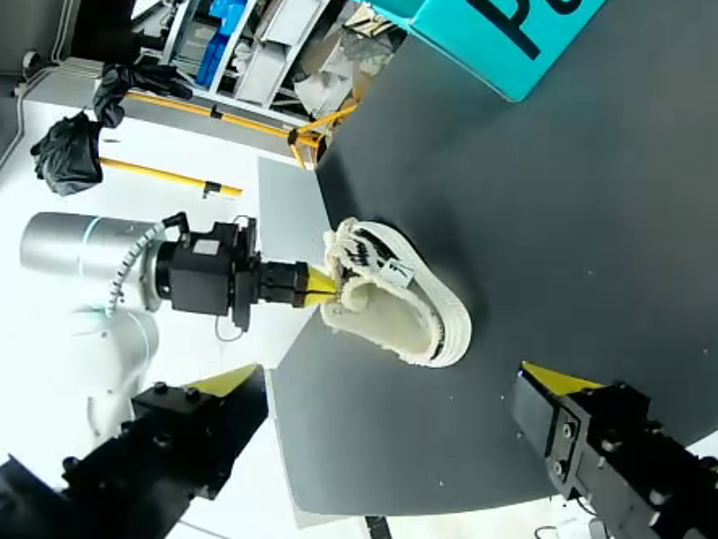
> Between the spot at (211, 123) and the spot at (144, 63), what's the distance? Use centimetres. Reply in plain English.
The actual distance between the spot at (211, 123) and the spot at (144, 63) is close to 66.8 centimetres.
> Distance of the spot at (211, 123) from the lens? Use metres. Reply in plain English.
Measured from the camera, the spot at (211, 123) is 1.982 metres away.
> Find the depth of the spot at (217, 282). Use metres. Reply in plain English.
Seen from the camera, the spot at (217, 282) lies at a depth of 0.306 metres.
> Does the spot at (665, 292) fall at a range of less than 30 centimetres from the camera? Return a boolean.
true
